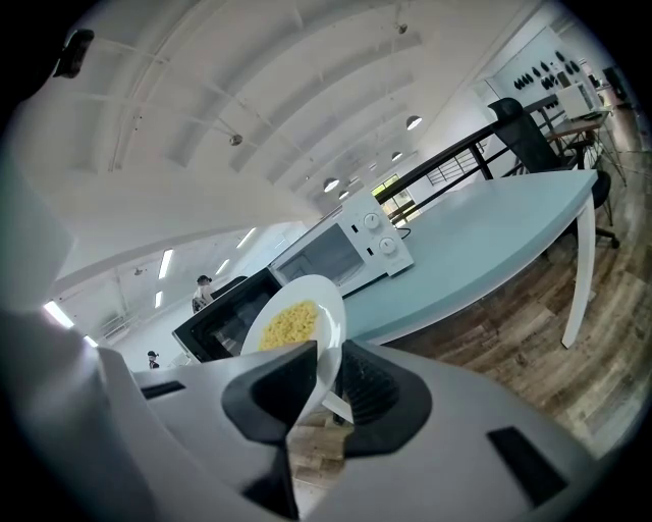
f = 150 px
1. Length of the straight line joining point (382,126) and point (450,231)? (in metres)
Approximately 5.643 metres.
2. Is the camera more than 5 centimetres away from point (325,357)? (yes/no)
yes
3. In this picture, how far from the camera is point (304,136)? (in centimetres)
About 323.9 centimetres.
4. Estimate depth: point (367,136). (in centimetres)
I'd say 403.5 centimetres.
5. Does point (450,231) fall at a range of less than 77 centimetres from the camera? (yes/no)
yes
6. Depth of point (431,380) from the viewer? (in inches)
Estimated at 1.8 inches.
